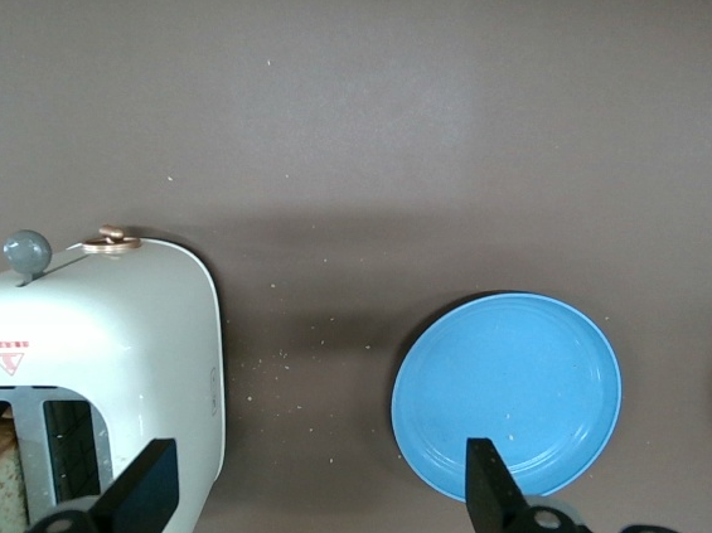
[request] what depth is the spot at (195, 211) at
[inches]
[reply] about 16 inches
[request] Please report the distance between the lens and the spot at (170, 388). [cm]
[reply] about 29 centimeters
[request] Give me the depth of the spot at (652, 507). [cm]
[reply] about 47 centimeters
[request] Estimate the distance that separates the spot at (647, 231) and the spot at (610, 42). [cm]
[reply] about 16 centimeters
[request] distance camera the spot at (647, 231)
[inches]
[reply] about 16 inches
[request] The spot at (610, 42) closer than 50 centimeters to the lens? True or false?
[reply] true
